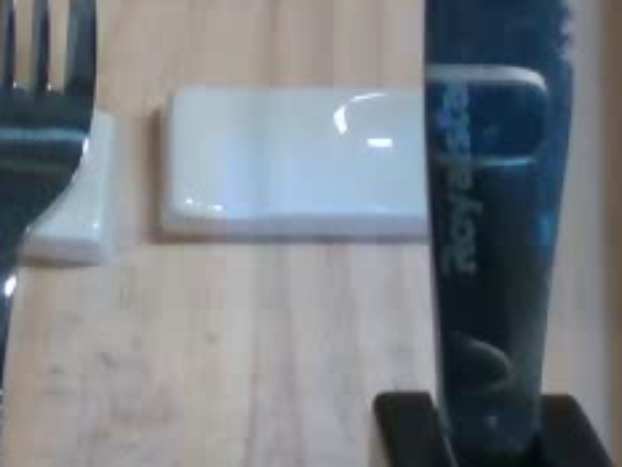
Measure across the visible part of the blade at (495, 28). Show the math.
Actual size ≈ 1.4 cm
Endpoints: (425, 28), (567, 28)
Apparent size = 567 − 425 = 142 px
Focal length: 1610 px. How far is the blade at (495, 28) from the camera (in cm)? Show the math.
Depth = focal length × actual size / apparent size = 1610 × 1.4 / 142 = 15.9 cm
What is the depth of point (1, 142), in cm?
36.5
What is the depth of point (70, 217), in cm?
36.6
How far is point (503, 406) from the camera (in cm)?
17.1
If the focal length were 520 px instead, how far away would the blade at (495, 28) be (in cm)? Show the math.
Depth = focal length × actual size / apparent size = 520 × 1.4 / 142 = 5.1 cm
